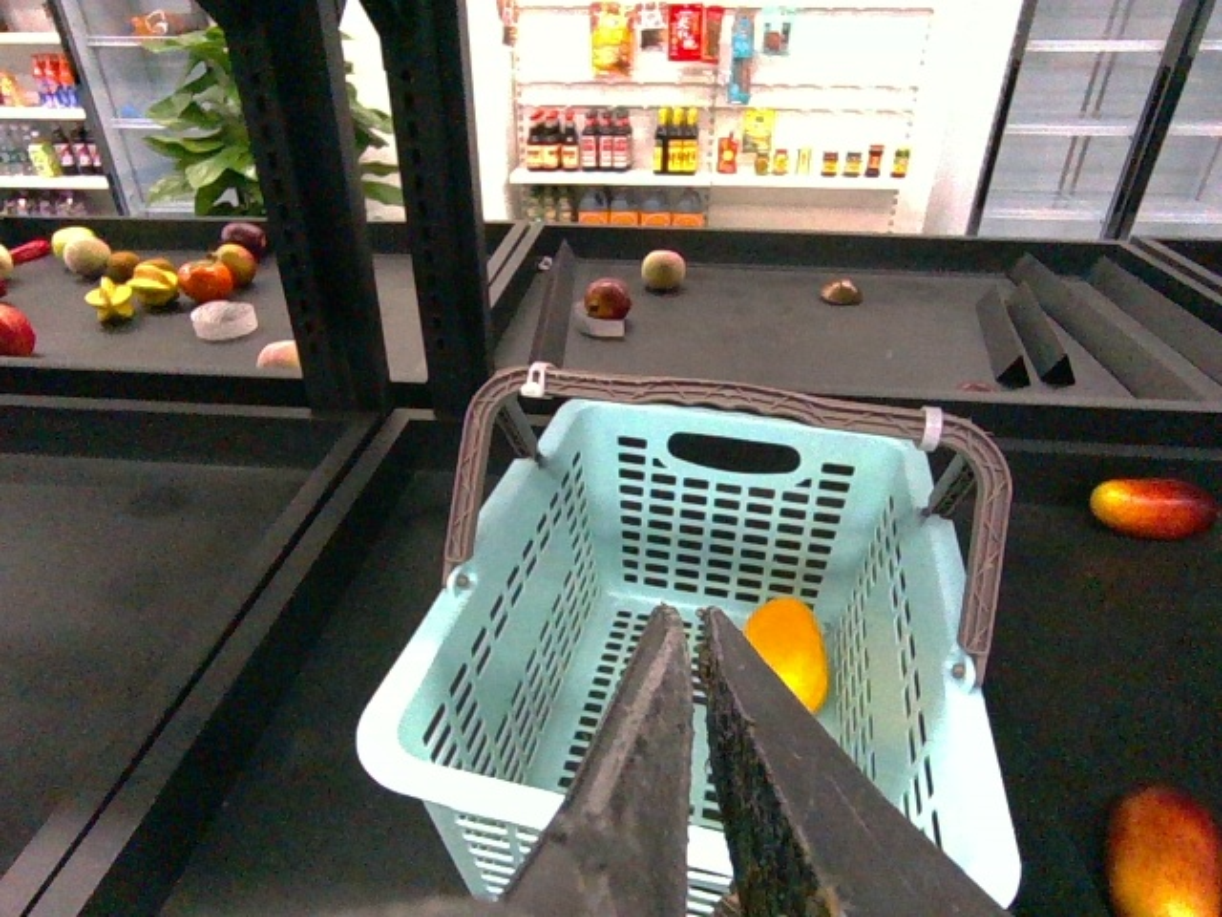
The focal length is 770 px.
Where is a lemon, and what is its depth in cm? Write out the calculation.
Location: (783, 629)
Endpoints: (761, 605), (829, 681)
Span in pixels = √((829 − 761)² + (681 − 605)²) = 102 px
True span ≈ 7.6 cm
Depth = focal length × true span ÷ span in pixels = 770 × 7.6 ÷ 102 = 57.4 cm
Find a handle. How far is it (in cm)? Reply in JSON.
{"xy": [965, 438], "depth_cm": 37.2}
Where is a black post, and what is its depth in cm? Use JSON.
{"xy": [287, 52], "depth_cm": 71.5}
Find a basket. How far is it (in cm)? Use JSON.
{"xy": [604, 526], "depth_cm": 67.0}
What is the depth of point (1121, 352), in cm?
112.8
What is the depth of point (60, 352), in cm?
120.8
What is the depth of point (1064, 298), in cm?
132.0
